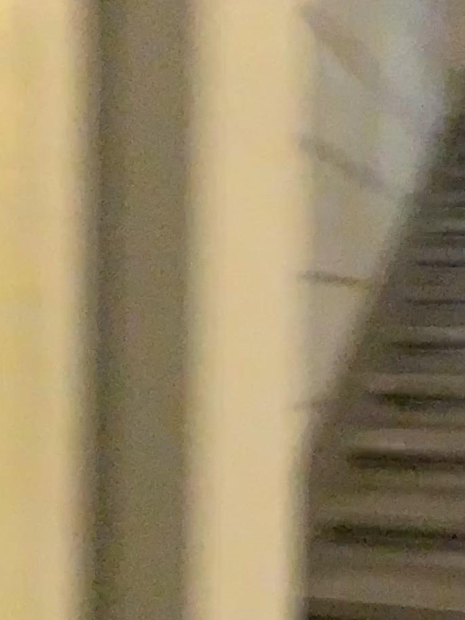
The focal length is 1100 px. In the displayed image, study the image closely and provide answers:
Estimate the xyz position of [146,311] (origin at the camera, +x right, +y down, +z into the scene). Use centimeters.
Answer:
(-6, 0, 76)

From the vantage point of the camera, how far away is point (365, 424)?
308 cm

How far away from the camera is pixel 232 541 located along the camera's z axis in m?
1.31

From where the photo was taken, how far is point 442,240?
433cm

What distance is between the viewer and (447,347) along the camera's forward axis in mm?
3467

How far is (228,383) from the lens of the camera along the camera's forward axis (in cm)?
127

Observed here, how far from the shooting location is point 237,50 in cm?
123

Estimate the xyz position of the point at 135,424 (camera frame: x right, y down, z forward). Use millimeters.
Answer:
(-67, 80, 768)

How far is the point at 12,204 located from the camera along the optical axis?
0.79 metres

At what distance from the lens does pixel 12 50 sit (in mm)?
788

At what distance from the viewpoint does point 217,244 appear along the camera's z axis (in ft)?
3.86
